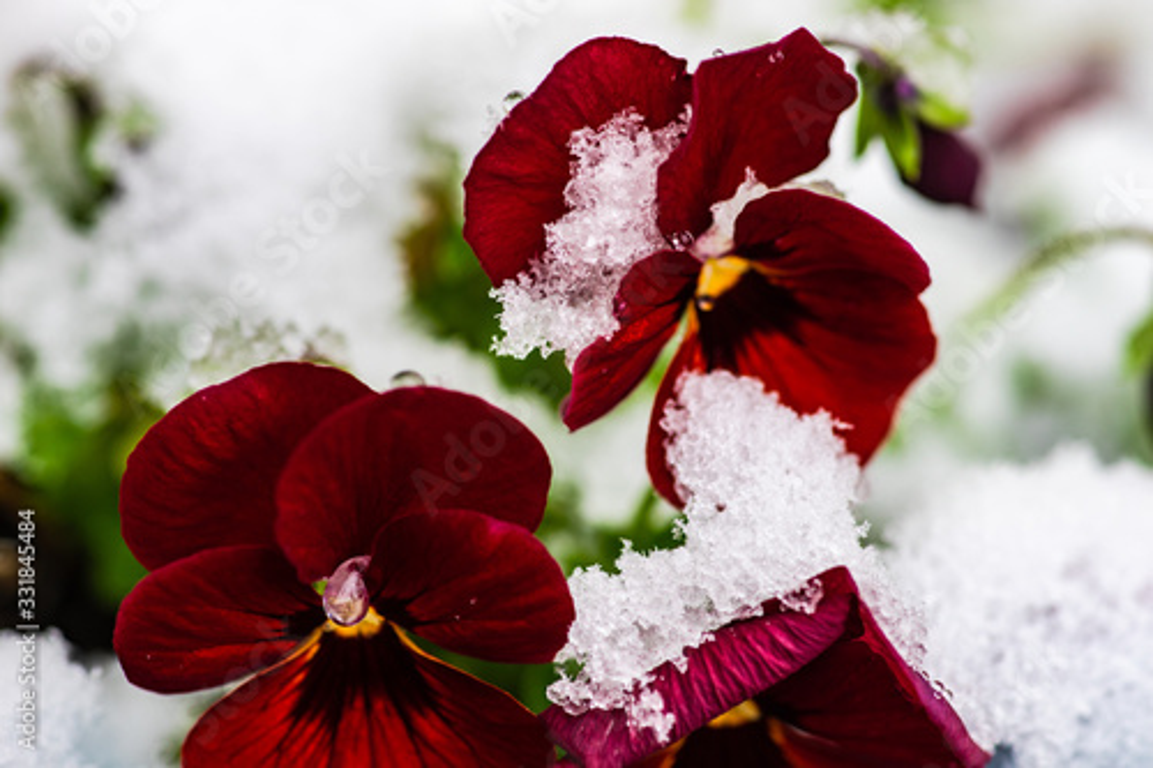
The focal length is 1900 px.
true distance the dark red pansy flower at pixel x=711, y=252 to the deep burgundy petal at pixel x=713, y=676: 4.6cm
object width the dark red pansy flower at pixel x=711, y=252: 4.4cm
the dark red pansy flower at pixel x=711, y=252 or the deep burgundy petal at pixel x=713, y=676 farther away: the dark red pansy flower
